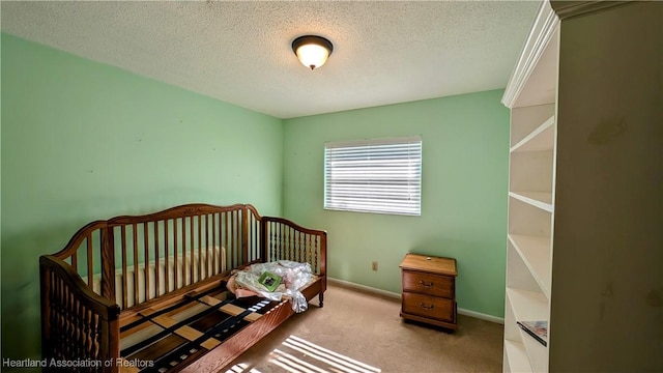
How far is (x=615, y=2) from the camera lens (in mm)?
624

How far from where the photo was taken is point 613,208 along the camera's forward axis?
0.63 meters

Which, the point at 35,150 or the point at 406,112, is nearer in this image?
the point at 35,150

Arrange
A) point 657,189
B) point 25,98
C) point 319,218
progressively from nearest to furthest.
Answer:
point 657,189 → point 25,98 → point 319,218

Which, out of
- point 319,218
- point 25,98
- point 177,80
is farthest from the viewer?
point 319,218

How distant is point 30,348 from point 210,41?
236cm

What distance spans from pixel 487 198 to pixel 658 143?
2.10m

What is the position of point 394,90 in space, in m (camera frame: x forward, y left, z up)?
(2.51, -0.63, 0.96)

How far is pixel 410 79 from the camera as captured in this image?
2.22 meters

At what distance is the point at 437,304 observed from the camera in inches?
92.0

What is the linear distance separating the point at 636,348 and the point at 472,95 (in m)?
2.44

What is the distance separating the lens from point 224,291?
2.42 metres

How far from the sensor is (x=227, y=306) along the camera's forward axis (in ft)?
6.99

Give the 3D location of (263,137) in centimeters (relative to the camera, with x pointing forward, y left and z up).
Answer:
(343, 93, 68)

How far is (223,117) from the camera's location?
288cm

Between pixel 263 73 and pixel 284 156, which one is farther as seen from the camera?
pixel 284 156

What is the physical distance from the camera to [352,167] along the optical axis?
325 centimetres

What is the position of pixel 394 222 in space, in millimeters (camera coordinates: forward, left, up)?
(3002, -754, -430)

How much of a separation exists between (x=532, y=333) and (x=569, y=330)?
570mm

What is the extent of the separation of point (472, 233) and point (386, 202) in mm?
958

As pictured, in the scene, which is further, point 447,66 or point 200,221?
point 200,221

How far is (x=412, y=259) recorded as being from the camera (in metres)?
2.65

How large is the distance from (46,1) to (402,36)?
192 centimetres
